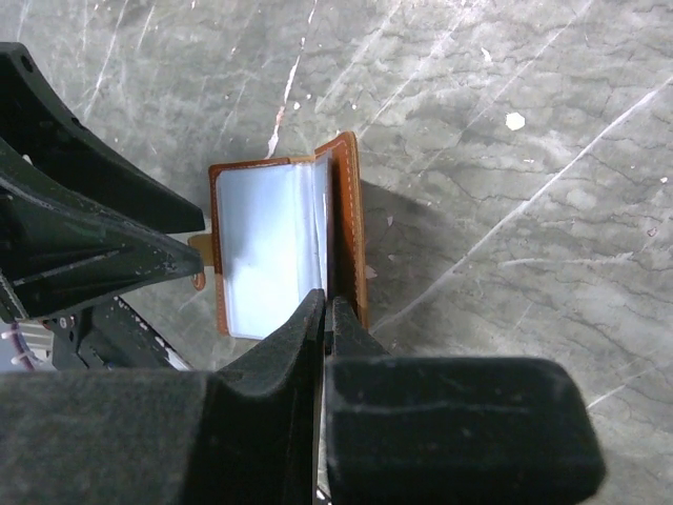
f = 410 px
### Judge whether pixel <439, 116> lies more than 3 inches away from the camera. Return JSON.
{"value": true}

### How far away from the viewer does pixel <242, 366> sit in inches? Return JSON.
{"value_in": 3.2}

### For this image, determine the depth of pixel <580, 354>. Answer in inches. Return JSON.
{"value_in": 6.3}

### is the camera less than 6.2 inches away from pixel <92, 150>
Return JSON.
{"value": false}

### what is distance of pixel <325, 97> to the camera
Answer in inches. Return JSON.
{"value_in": 8.3}

